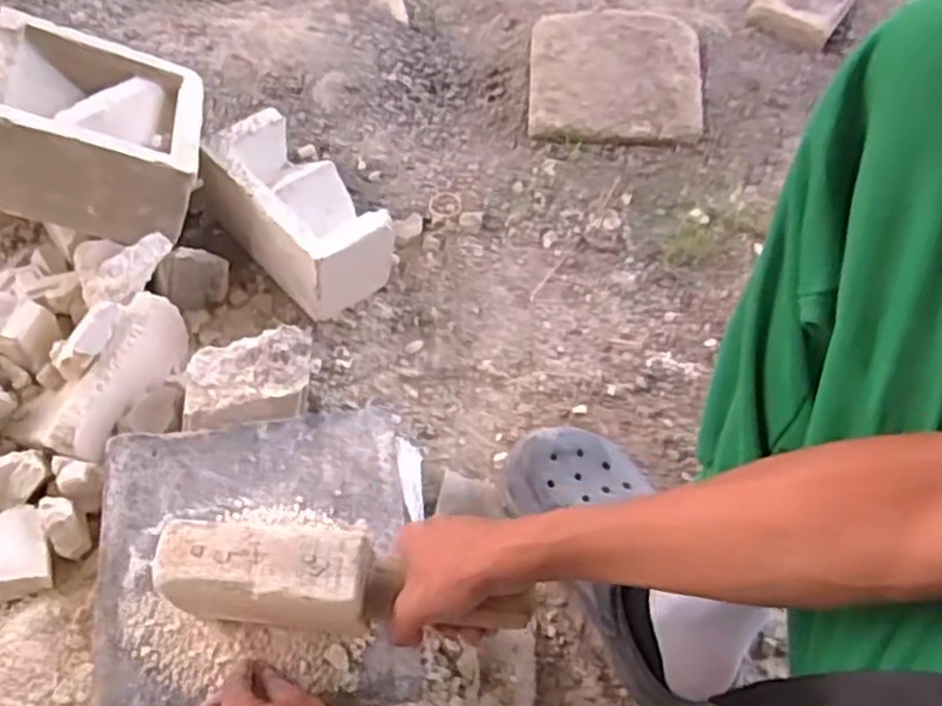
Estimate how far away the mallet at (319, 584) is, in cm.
53.9
